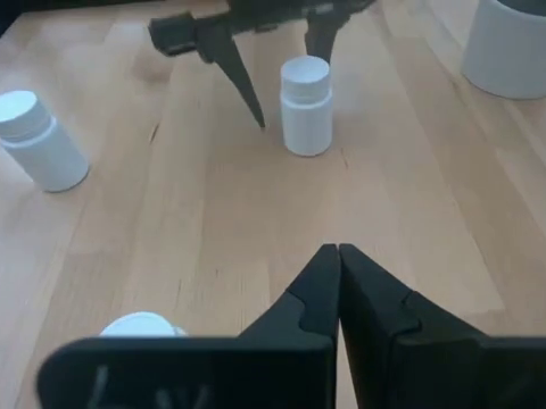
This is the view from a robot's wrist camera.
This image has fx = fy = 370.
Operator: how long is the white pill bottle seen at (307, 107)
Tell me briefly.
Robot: About 3.0 inches.
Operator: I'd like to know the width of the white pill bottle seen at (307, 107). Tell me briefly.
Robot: I'd say 1.5 inches.
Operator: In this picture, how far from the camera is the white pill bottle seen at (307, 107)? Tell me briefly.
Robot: Maybe 10.5 inches.
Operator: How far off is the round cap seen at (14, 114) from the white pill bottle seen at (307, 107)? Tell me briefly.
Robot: Roughly 7.8 inches in a straight line.
